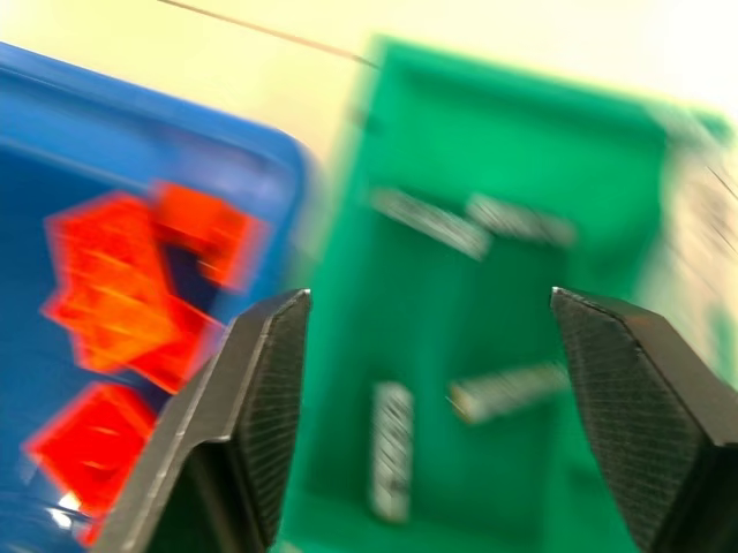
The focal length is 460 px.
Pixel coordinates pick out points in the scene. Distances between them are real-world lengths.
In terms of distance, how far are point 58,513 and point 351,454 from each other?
4.23 inches

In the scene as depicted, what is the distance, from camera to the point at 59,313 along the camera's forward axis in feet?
0.56

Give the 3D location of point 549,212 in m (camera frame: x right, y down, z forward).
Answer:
(0.086, -0.029, 0.209)

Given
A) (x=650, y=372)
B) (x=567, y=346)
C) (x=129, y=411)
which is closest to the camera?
(x=650, y=372)

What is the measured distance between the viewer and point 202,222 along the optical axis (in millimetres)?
185

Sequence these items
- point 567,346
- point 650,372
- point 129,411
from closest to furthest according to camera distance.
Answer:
1. point 650,372
2. point 567,346
3. point 129,411

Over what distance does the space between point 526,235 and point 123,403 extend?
0.18m

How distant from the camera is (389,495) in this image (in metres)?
0.17

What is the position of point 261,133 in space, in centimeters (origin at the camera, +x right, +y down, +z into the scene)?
(-3.8, -5.4, 17.1)

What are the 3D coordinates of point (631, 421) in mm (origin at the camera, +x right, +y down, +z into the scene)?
(42, 22, 70)

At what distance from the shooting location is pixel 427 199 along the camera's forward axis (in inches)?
8.27

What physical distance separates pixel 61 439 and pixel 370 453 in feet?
0.37

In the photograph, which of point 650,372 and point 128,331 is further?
point 128,331

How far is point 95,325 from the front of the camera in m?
0.17

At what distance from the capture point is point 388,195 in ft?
0.68

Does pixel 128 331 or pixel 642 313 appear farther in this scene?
pixel 128 331

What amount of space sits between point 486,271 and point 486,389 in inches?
2.09

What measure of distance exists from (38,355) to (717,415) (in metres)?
0.21

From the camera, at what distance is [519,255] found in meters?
0.21

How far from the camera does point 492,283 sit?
0.20 metres

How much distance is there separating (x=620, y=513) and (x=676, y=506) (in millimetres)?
12

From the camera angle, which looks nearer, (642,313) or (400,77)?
(642,313)

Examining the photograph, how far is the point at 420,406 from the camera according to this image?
7.31 inches
